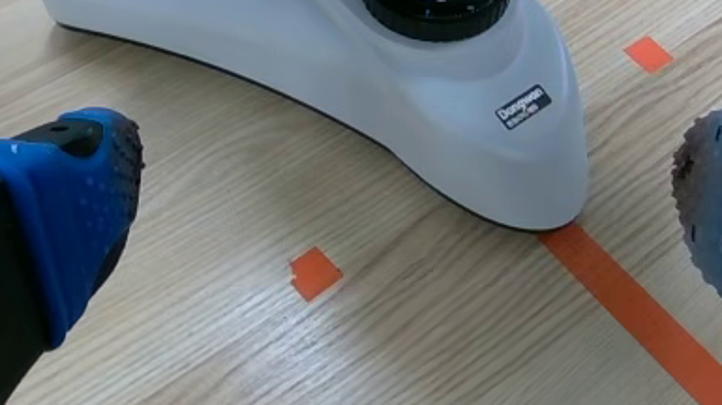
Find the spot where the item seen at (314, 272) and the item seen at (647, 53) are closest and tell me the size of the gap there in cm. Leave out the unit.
19

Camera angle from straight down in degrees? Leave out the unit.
30

